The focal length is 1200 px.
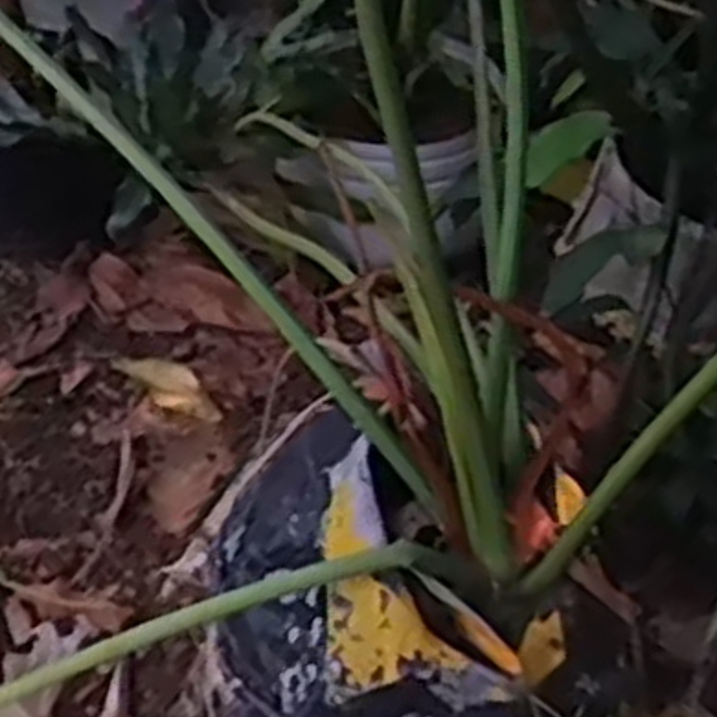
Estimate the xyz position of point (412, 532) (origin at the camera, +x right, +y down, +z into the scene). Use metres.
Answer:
(0.032, 0.100, 0.701)

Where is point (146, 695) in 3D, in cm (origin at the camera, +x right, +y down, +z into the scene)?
(-15.5, 24.7, 92.2)

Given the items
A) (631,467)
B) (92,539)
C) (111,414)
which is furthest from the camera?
(111,414)

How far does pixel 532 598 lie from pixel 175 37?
64.5 centimetres

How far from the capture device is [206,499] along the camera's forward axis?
1.060m

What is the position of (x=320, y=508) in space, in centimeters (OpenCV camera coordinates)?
(-2.1, 8.7, 71.6)

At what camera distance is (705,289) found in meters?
1.046

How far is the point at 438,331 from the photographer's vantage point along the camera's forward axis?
1.918 feet

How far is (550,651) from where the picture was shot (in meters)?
0.698

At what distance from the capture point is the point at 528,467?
0.703 metres

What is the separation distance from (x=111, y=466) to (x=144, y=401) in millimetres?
91

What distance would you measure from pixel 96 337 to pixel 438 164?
1.263 ft

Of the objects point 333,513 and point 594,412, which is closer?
point 333,513

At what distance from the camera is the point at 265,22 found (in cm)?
131.6

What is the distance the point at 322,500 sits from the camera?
717 mm

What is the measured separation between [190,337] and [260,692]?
20.86 inches

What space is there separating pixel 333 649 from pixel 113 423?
0.486 m

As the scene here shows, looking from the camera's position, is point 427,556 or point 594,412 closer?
point 427,556

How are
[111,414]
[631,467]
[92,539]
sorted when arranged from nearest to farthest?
[631,467] < [92,539] < [111,414]

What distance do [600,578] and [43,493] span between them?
0.543 m

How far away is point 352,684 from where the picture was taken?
688 millimetres

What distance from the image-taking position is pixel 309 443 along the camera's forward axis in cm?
74.8

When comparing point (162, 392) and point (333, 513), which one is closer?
point (333, 513)
